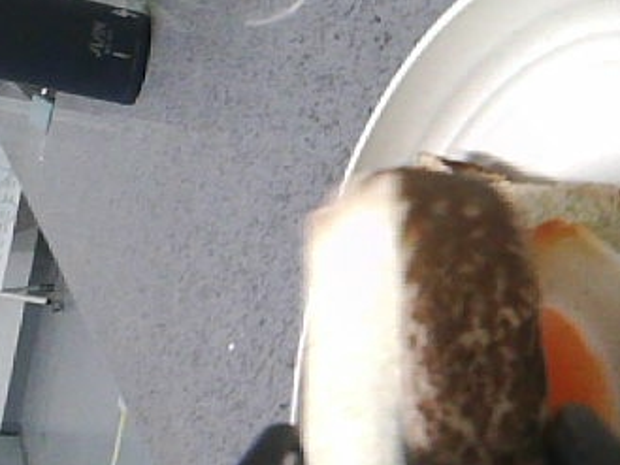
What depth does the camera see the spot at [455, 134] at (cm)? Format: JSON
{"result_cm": 25.7}
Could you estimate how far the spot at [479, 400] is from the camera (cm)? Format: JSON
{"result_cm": 10.7}
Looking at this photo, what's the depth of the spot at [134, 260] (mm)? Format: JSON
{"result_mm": 641}
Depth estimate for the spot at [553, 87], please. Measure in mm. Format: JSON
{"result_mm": 225}
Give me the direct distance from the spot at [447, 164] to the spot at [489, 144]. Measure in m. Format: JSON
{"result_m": 0.013}
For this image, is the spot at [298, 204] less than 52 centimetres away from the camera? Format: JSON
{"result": true}
